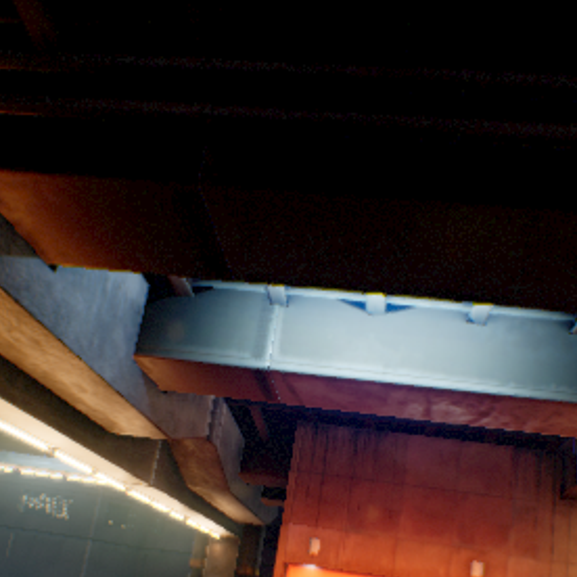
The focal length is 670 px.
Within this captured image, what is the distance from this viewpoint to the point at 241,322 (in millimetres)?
12368

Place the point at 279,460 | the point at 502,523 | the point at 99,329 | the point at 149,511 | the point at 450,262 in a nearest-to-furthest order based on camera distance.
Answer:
the point at 450,262 → the point at 99,329 → the point at 502,523 → the point at 279,460 → the point at 149,511

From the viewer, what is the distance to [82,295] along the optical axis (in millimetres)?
10170

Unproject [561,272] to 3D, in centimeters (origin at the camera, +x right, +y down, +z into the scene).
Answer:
(298, -11, 752)

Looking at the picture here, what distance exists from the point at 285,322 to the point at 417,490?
8.38m

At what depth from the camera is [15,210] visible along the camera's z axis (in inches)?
321

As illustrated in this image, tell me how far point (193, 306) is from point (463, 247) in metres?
6.41

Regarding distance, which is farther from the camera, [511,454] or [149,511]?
[149,511]

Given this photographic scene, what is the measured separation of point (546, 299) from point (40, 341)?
6865 millimetres

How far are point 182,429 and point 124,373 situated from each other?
4078mm

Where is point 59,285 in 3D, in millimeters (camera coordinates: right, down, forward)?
(-3171, 25, 9476)

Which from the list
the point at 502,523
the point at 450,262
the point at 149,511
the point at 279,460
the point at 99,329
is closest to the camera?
the point at 450,262

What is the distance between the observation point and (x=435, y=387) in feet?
37.6

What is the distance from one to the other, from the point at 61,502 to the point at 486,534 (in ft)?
115

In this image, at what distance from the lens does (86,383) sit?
11409 mm

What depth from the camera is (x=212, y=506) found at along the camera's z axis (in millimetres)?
24590

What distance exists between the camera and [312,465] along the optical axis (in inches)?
732

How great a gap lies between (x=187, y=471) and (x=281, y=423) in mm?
3513

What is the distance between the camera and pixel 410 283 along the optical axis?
27.1 feet

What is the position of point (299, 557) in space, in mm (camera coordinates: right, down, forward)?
(310, 7438, 17429)

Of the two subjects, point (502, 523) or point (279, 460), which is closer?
point (502, 523)

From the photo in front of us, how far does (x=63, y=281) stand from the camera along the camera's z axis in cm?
959
